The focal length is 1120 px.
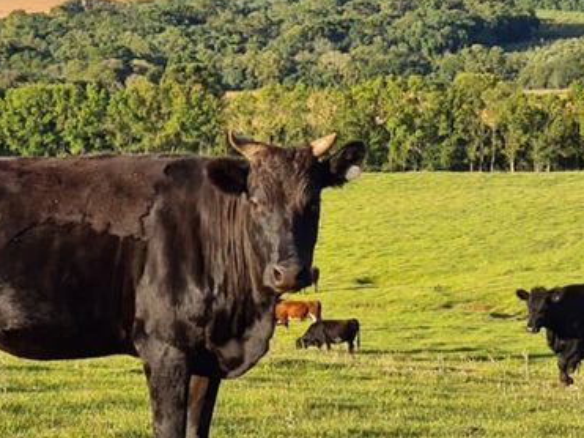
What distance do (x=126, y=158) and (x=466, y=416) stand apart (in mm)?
8998

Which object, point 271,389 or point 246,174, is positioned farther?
point 271,389

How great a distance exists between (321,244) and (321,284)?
1104 centimetres

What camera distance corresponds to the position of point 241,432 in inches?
496

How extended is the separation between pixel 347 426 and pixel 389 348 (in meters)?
22.4

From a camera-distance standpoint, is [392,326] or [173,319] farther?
[392,326]

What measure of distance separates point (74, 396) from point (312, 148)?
28.9 ft

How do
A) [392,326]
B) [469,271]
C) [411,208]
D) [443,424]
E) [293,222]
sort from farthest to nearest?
[411,208] > [469,271] > [392,326] > [443,424] > [293,222]

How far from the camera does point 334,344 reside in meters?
36.7

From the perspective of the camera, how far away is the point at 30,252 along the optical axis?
7.71 metres

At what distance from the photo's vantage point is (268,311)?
765cm

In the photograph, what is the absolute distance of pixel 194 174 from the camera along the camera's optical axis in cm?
795

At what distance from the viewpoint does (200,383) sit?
7.91 metres

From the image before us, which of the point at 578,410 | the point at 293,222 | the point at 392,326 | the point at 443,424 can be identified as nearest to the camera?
the point at 293,222

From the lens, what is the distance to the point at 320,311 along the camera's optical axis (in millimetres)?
45230

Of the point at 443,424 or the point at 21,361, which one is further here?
the point at 21,361

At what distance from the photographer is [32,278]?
766cm

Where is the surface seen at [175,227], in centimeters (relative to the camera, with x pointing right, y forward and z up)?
(-80, 767, -6)

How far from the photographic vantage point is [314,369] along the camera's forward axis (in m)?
22.3

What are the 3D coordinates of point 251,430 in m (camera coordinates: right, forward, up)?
(-0.47, 12.83, -2.43)

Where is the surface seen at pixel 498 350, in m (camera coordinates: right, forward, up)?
(6.63, 36.30, -4.23)

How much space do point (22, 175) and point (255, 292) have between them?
1919 millimetres

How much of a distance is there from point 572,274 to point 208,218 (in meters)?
48.6
